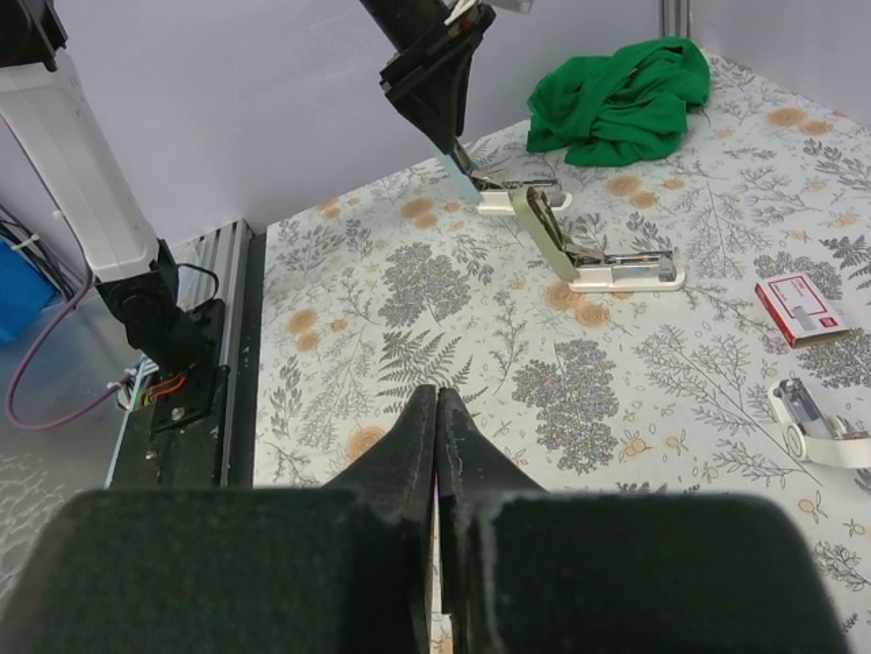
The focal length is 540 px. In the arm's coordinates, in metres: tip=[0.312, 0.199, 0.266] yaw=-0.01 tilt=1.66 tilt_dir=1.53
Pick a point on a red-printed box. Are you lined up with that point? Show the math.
Red-printed box: at (806, 319)
Where the gripper would land, going straight down: (567, 650)
Gap right in the image ≈ 0.222 m
Gap up in the image ≈ 0.206 m
Image right, in the arm's axes = (cos(yaw), sin(yaw)) = (cos(-0.01), sin(-0.01)) = (1.000, -0.010)
Image up, in the arm's axes = (-sin(yaw), cos(yaw)) = (0.010, 1.000)
Move = gap right · image right + gap up · image up = 0.222 · (1.000, -0.010) + 0.206 · (0.010, 1.000) = (0.224, 0.204) m
New position = tip + move = (0.312, 0.199) + (0.224, 0.204) = (0.536, 0.403) m
Distance to move = √(0.224² + 0.204²) = 0.303 m
Lined up (within 0.02 m)? 0.303 ≥ 0.02, so no
